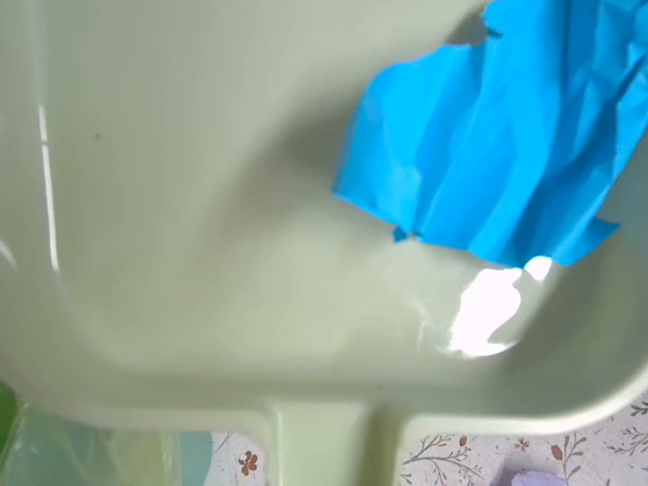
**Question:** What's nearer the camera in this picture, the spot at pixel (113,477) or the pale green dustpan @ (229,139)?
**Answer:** The pale green dustpan @ (229,139) is closer.

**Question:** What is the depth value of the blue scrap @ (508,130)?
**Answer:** Maybe 10 cm.

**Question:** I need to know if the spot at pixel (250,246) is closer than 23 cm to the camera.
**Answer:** yes

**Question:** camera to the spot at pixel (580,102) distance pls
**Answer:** Approximately 10 cm.

